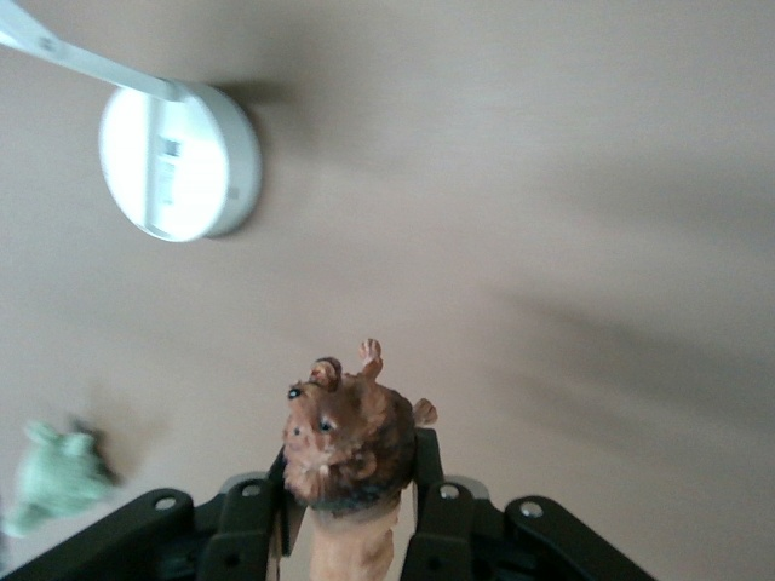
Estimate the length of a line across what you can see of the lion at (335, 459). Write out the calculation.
Actual size ≈ 3.3 cm
Opposite edges: (285, 459), (413, 459)
Apparent size = 413 − 285 = 128 px
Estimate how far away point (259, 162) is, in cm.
34.8
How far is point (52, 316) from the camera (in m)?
0.493
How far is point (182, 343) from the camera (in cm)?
43.1
